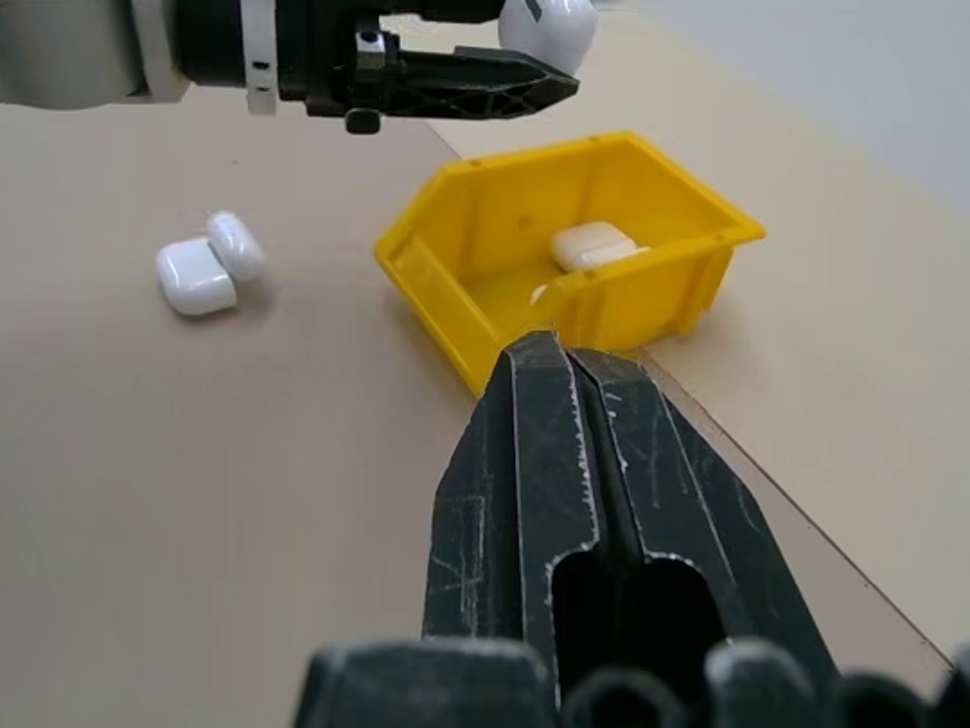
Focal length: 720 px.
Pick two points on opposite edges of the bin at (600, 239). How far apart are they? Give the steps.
Real span ≈ 17.4 cm
Endpoints: (406, 296), (727, 203)
Span in pixels = √((727 - 406)² + (296 - 203)²) = 334 px
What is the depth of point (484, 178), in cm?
37.3
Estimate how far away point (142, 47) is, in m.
0.24
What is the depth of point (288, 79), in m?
0.26
